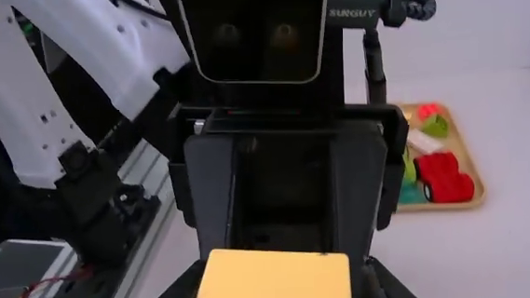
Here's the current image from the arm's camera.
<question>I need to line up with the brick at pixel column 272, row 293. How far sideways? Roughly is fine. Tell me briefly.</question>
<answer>Approximately 3 mm left.</answer>
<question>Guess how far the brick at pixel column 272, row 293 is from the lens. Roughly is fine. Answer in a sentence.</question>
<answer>I'd estimate 74 mm.</answer>
